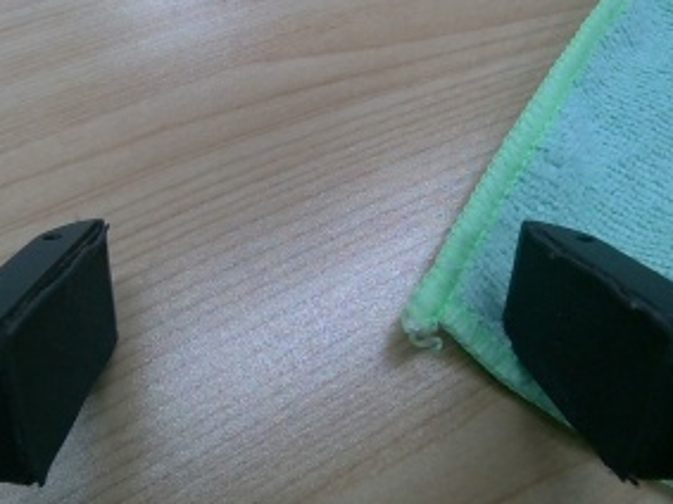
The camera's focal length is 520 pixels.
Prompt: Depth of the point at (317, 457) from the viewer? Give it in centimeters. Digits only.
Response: 9.2

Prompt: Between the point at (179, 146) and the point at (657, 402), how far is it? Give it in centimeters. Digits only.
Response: 10.1

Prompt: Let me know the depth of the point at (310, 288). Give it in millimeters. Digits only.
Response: 106

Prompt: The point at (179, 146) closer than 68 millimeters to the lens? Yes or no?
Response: no

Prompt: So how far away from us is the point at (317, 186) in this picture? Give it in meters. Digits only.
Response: 0.118

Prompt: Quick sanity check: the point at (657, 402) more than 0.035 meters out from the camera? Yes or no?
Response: yes

